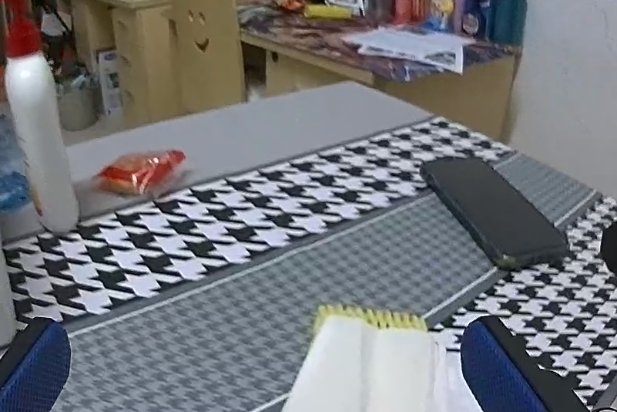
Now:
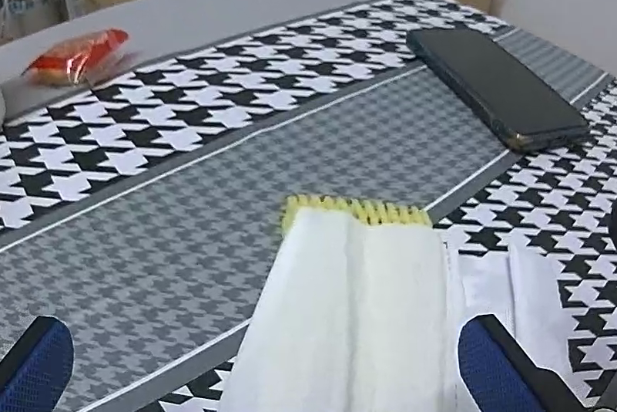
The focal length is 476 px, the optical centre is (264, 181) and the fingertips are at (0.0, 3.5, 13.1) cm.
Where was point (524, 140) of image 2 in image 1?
[509, 259]
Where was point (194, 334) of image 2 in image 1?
[245, 403]
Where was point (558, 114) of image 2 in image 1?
[543, 235]
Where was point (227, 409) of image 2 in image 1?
out of view
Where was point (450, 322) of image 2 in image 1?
[436, 397]
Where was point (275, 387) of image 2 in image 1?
out of view
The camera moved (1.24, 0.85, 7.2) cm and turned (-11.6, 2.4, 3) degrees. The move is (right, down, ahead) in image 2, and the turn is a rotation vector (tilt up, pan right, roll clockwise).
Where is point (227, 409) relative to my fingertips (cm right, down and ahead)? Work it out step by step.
Same point in image 1: out of view, so can't triangulate
Estimated depth ≈ 14.5 cm
Right of the camera ≈ -1.2 cm
Down from the camera ≈ 7.5 cm
From the fingertips = (right, down, depth) − fingertips = (-1.2, 7.5, 14.5) − (0.0, 3.5, 13.1) = (-1.2, 4.0, 1.4) cm
Between the fingers? no
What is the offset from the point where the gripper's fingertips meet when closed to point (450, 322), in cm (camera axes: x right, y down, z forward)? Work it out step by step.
Same point in image 1: (436, 397)
Lens distortion: too large to triangulate
Estimated depth ≈ 16.7 cm
Right of the camera ≈ 7.1 cm
Down from the camera ≈ 5.4 cm
From the fingertips = (right, down, depth) − fingertips = (7.1, 5.4, 16.7) − (0.0, 3.5, 13.1) = (7.1, 1.9, 3.6) cm
Between the fingers? no
